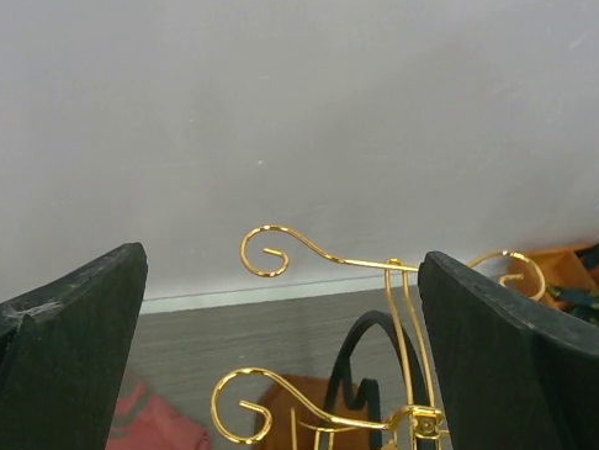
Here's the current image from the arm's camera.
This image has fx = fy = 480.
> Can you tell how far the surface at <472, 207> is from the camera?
That's 63.0 cm.
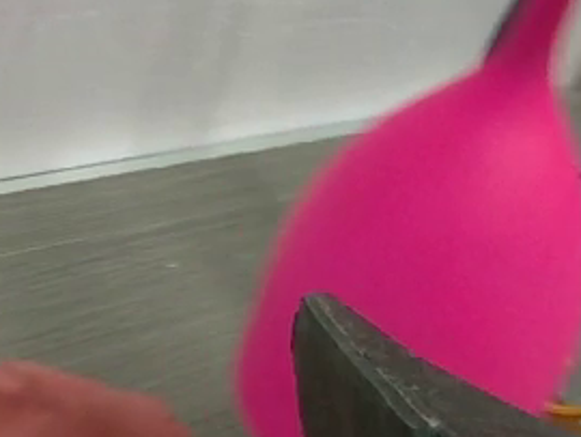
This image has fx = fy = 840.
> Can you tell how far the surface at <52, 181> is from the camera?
That's 44.2 cm.
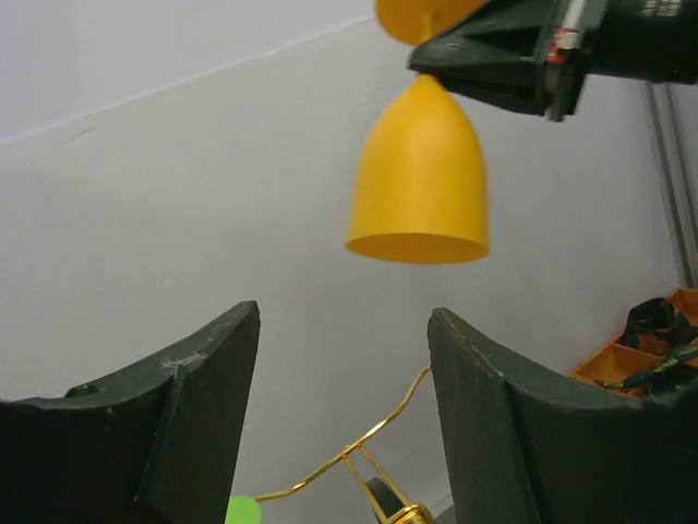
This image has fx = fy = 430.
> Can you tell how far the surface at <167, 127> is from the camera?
That's 40.9 cm.
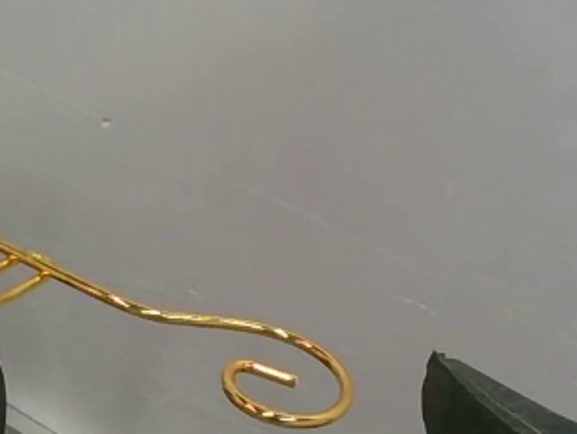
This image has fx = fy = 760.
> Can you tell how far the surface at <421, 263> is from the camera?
That's 38.6 cm.
